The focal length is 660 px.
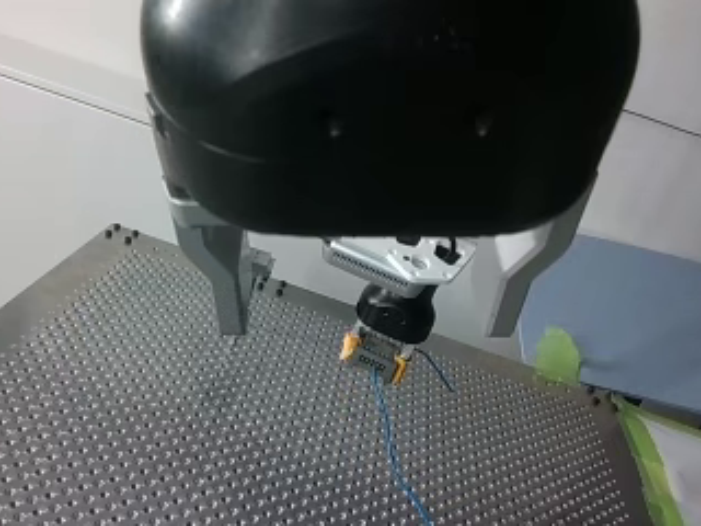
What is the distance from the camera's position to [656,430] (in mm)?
993

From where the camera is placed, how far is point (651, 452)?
93.0 cm

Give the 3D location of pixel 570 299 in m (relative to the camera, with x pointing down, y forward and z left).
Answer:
(0.068, 1.267, -0.410)

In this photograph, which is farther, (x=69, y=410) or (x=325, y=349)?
(x=325, y=349)

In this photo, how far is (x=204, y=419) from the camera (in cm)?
69.3

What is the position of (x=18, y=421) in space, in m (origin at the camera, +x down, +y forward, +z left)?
(0.148, 0.605, 0.310)

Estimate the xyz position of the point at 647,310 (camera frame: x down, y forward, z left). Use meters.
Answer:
(0.089, 1.281, -0.555)

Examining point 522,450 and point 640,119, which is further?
point 640,119

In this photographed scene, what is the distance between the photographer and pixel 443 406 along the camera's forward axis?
2.827ft

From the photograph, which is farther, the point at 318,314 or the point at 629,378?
the point at 629,378

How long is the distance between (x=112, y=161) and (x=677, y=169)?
4.098ft

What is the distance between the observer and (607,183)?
156.3cm

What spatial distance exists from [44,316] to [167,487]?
285 mm

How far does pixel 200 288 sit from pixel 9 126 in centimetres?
76.6

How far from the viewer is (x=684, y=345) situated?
3.951ft

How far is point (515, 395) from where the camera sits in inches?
37.31

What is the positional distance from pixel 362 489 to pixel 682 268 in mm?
1042

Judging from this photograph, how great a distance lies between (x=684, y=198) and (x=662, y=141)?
0.498 feet

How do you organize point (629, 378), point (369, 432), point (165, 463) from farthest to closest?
point (629, 378) > point (369, 432) > point (165, 463)

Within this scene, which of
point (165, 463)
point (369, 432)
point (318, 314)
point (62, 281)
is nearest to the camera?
point (165, 463)

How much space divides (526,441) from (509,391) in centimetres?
10.9

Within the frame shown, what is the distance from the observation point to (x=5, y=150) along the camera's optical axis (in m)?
1.417

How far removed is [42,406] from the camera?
0.632 meters
